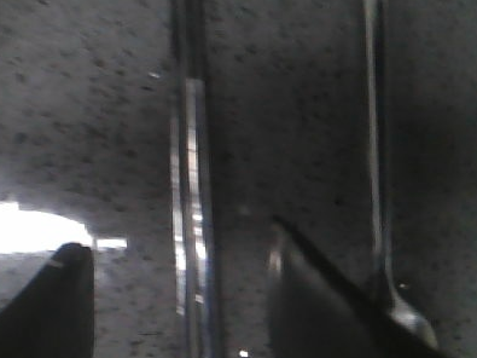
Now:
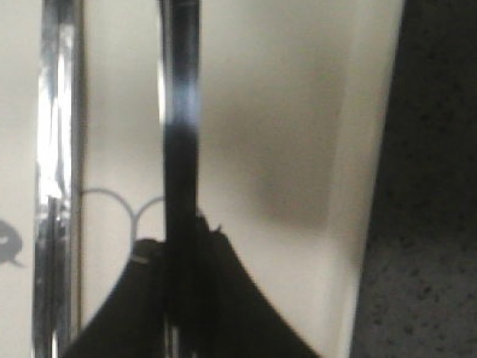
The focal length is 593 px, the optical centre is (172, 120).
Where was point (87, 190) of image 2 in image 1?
out of view
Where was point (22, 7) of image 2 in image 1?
out of view
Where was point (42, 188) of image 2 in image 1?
out of view
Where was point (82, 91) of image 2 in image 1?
out of view
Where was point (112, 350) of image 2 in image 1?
on the gripper
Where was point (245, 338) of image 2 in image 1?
on the gripper
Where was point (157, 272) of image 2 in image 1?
on the gripper
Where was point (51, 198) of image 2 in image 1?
out of view
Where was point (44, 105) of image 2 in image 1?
out of view
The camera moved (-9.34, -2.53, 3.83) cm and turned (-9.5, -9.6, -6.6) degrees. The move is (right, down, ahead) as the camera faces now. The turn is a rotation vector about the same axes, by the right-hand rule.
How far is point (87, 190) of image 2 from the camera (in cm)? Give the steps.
Match in image 1: out of view, so can't triangulate
Depth by eye ≈ 17.3 cm
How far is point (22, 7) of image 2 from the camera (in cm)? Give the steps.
Match in image 1: out of view, so can't triangulate
Depth by eye ≈ 16.4 cm
